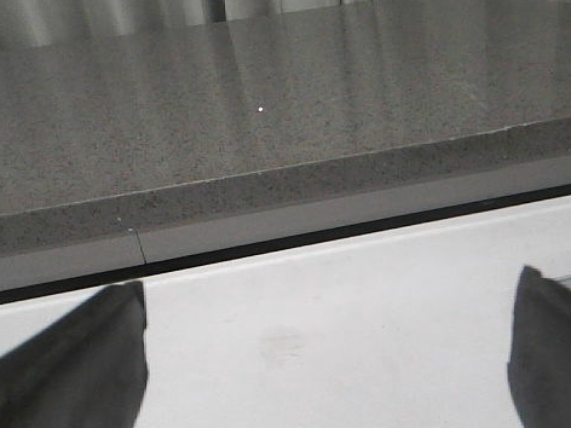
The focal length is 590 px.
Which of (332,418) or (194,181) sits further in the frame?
(194,181)

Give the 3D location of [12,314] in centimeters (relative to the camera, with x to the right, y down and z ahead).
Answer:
(-25.0, 9.2, 57.5)

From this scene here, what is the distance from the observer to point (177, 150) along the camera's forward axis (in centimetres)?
61.5

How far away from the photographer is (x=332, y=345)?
0.49 meters

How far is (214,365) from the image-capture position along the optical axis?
0.49m

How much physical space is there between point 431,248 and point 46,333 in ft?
1.69

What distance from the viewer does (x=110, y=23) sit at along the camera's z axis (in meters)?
1.07

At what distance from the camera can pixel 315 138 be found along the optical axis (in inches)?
23.50

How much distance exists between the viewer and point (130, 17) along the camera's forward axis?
1064mm

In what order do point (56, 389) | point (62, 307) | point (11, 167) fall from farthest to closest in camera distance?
point (11, 167)
point (62, 307)
point (56, 389)

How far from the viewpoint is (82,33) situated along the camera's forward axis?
1086 millimetres

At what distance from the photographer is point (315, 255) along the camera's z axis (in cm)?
58.8

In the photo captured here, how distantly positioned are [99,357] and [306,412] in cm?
36.8

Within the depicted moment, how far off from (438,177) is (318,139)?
4.97 inches

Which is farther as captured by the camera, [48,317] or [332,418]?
[48,317]

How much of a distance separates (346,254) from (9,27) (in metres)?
0.81

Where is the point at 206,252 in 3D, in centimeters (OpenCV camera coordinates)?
(-7.8, 3.8, 60.1)

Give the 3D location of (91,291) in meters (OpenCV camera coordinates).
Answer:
(-0.184, 0.074, 0.587)

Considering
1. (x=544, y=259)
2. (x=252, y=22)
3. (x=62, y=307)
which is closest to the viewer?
(x=544, y=259)

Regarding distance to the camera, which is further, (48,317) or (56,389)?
(48,317)

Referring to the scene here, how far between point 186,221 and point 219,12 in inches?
25.58

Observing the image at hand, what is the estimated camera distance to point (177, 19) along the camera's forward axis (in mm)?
1093

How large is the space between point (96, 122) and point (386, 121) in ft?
1.13
